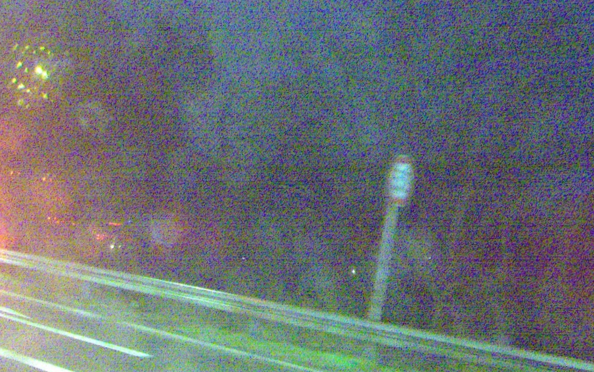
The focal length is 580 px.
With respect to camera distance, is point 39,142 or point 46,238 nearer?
point 46,238

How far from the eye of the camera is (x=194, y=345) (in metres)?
8.96

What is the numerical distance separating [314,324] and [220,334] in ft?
5.48

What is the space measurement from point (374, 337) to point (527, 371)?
6.71 ft

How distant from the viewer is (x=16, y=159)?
2009 cm

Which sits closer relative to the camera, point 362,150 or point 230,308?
point 230,308

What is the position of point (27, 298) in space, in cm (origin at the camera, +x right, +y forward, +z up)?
(-538, 1097, -213)

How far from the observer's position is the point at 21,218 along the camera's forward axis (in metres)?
17.6

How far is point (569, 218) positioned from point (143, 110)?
1319 cm

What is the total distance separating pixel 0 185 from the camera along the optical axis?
18.6 m

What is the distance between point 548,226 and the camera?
1189cm

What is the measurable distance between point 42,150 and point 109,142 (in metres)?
2.61

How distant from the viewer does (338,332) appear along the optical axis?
859 centimetres

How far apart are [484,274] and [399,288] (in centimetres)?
225

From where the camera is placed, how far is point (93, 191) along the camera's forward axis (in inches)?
778

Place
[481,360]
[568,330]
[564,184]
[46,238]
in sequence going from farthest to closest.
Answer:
[46,238]
[564,184]
[568,330]
[481,360]

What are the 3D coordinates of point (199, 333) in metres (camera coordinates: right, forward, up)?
(-1.62, 9.25, -2.35)

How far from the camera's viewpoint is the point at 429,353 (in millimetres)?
7988

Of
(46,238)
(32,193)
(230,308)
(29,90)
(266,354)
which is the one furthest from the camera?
(29,90)

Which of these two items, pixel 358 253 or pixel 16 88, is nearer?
pixel 358 253

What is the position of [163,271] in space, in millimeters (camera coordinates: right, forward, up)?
(-6335, 26684, -3864)

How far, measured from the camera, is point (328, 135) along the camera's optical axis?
47.5 ft

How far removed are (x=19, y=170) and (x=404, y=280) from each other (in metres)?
14.2
